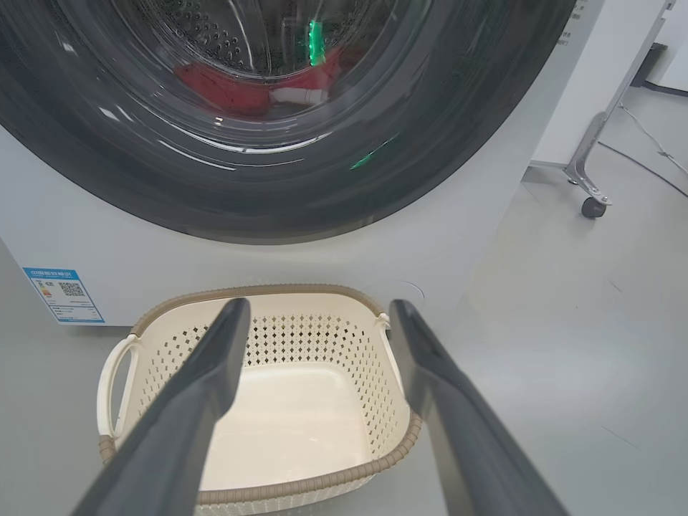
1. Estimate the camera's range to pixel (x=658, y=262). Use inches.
33.5 inches.
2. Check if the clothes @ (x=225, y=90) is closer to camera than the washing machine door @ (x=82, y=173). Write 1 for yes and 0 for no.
0
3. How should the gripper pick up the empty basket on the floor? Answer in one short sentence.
Grip it firmly by a handle or the rim and lift it slowly, keeping it level.
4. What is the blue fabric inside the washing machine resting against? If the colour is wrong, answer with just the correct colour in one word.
Red
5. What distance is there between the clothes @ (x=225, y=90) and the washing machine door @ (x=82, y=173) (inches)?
Approximately 6.3 inches.
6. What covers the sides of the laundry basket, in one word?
Holes
